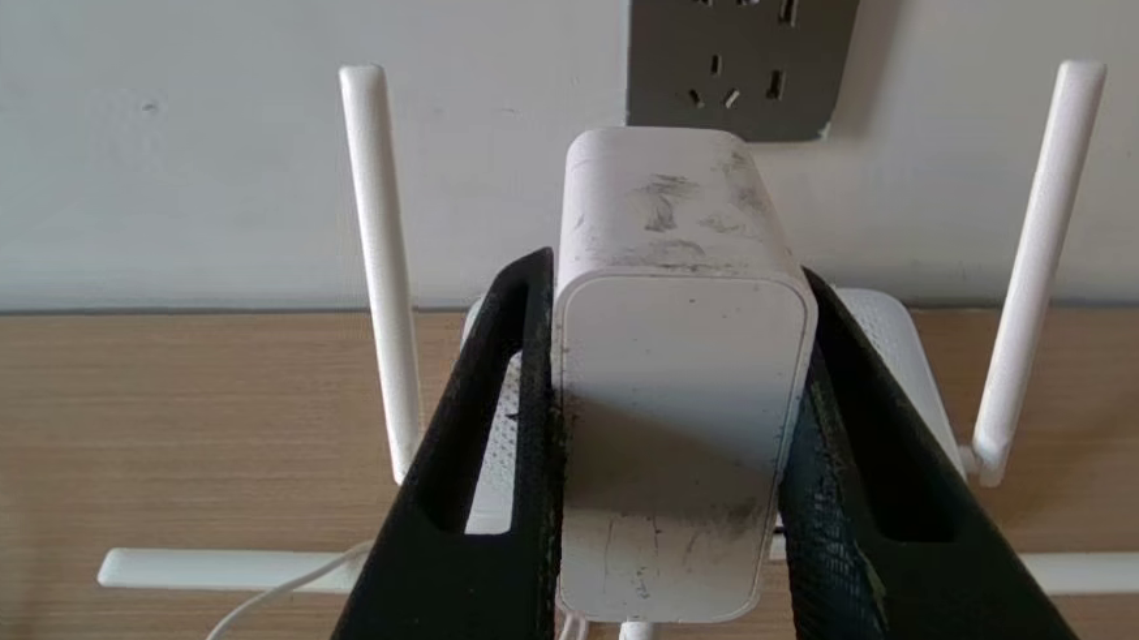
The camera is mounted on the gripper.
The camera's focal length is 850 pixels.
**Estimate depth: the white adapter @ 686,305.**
9 cm

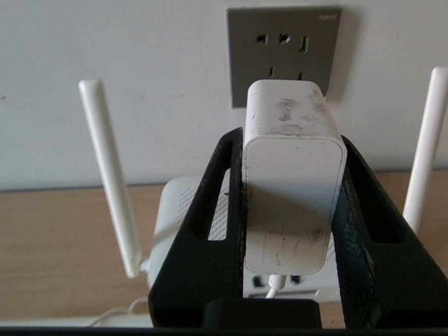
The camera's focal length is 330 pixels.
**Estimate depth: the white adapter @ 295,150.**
9 cm

